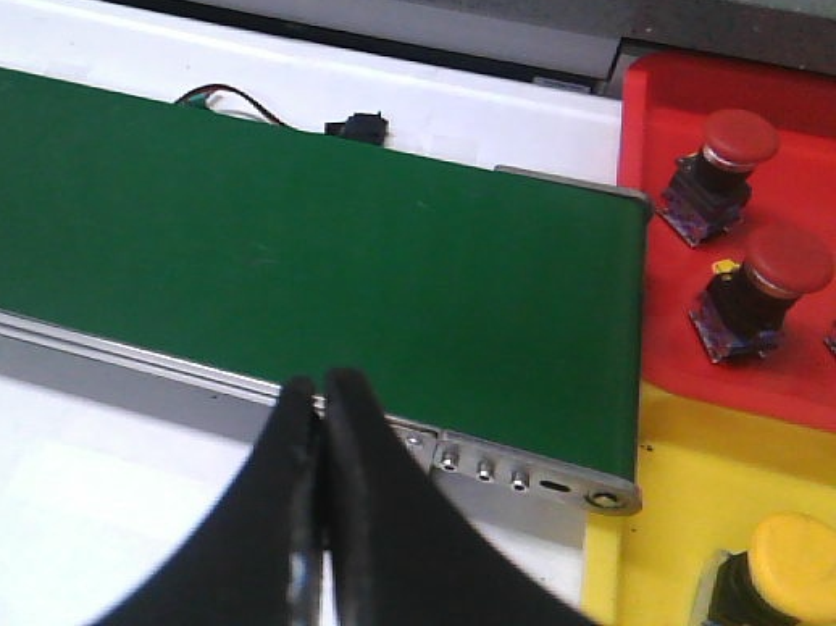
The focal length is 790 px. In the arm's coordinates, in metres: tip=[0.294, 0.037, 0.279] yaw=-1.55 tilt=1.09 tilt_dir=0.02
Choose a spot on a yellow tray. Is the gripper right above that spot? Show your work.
Yellow tray: at (718, 468)
Where the gripper would land: below the picture
Error right in the picture ~ 0.181 m
Error up in the picture ~ 0.109 m
Picture right, in the arm's axes = (cos(yaw), sin(yaw)) = (cos(-1.55), sin(-1.55)) = (0.021, -1.000)
Picture up, in the arm's axes = (-sin(yaw), cos(yaw)) = (1.000, 0.021)
Move = error right * picture right + error up * picture up = 0.181 * (0.021, -1.000) + 0.109 * (1.000, 0.021) = (0.113, -0.179) m
Goal = tip + move = (0.294, 0.037) + (0.113, -0.179) = (0.407, -0.142) m
Length of the move = sqrt(0.113**2 + (-0.179)**2) = 0.212 m
Lined up (within 0.02 m)? 0.212 >= 0.02, so no
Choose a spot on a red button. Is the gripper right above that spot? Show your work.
Red button: at (788, 255)
Where the gripper would land: below the picture
Error right in the picture ~ 0.209 m
Error up in the picture ~ 0.175 m
Picture right, in the arm's axes = (cos(yaw), sin(yaw)) = (cos(-1.55), sin(-1.55)) = (0.021, -1.000)
Picture up, in the arm's axes = (-sin(yaw), cos(yaw)) = (1.000, 0.021)
Move = error right * picture right + error up * picture up = 0.209 * (0.021, -1.000) + 0.175 * (1.000, 0.021) = (0.179, -0.205) m
Goal = tip + move = (0.294, 0.037) + (0.179, -0.205) = (0.473, -0.168) m
Length of the move = sqrt(0.179**2 + (-0.205)**2) = 0.272 m
Lined up (within 0.02 m)? 0.272 >= 0.02, so no
